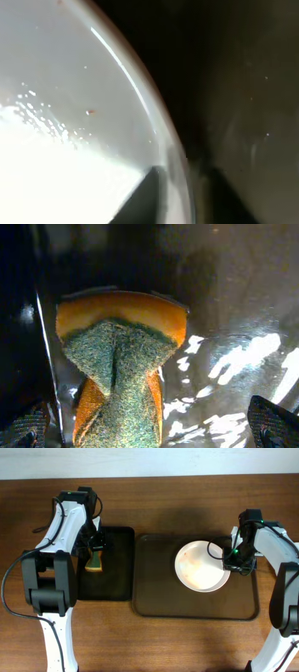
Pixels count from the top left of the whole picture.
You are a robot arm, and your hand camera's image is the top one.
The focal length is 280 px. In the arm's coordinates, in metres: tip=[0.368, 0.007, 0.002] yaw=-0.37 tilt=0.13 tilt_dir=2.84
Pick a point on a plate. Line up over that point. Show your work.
Plate: pixel (15, 97)
Where the gripper would land: (184, 171)
Error right in the picture ≈ -0.063 m
Error up in the picture ≈ 0.023 m
Picture right, in the arm's axes = (cos(yaw), sin(yaw)) = (cos(-0.37), sin(-0.37)) = (0.932, -0.362)
Picture up, in the arm's axes = (-sin(yaw), cos(yaw)) = (0.362, 0.932)
Move = error right × picture right + error up × picture up = -0.063 × (0.932, -0.362) + 0.023 × (0.362, 0.932) = (-0.050, 0.044) m
Target = tip + move = (0.368, 0.007) + (-0.050, 0.044) = (0.318, 0.051) m
Distance to move = √((-0.050)² + 0.044²) = 0.067 m
Lined up before moving (within 0.02 m)? 0.067 ≥ 0.02, so no
